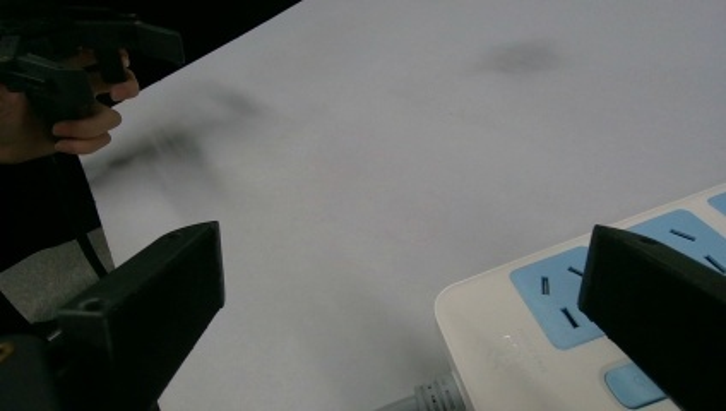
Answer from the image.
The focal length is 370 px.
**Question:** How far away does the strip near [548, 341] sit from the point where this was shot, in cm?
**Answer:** It's roughly 12.8 centimetres from the lens.

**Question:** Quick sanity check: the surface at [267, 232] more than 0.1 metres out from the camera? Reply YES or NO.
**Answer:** YES

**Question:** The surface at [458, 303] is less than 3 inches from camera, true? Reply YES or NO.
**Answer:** NO

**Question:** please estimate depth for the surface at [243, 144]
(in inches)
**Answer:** Roughly 13.3 inches.

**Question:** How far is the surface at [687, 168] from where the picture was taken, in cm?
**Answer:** That's 19.1 centimetres.

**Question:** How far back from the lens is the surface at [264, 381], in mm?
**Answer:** Around 181 millimetres.

